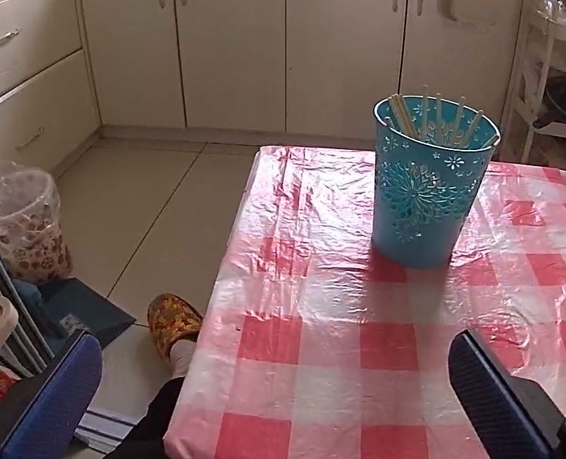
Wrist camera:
Estimate the distance from the camera to pixel (39, 437). (Unit: cm) No need to be exact.
=> Looking through the camera, pixel (39, 437) is about 7 centimeters away.
Estimate the distance from the camera to pixel (447, 12). (Unit: cm) No need to be exact.
=> Looking through the camera, pixel (447, 12) is about 109 centimeters away.
Estimate the distance from the camera to pixel (130, 376). (Unit: cm) No need to be exact.
=> Looking through the camera, pixel (130, 376) is about 83 centimeters away.
Estimate the distance from the camera to pixel (330, 389). (Unit: cm) No need to be exact.
=> Looking through the camera, pixel (330, 389) is about 35 centimeters away.
